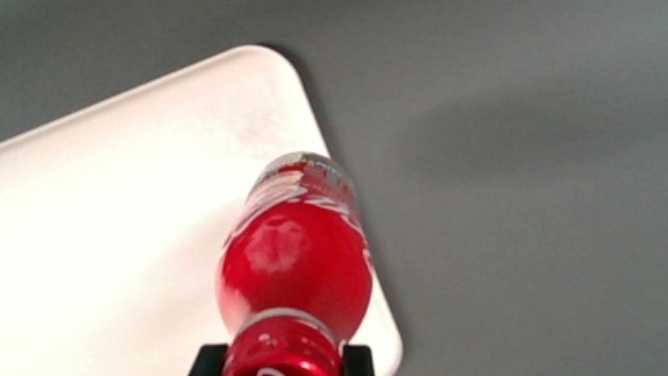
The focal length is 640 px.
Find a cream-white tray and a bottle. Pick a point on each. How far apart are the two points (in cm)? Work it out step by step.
Cream-white tray: at (36, 271), depth: about 47.1 cm
Bottle: at (296, 275), depth: about 17.1 cm
Gap across the image: about 20.9 cm
Depth gap = 47.1 - 17.1 = 30.0 cm
Total distance = sqrt(gap across the image^2 + depth gap^2) = sqrt(20.9^2 + 30.0^2) = 36.6 cm
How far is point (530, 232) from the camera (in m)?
0.443
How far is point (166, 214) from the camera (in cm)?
45.7
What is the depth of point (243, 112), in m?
0.439
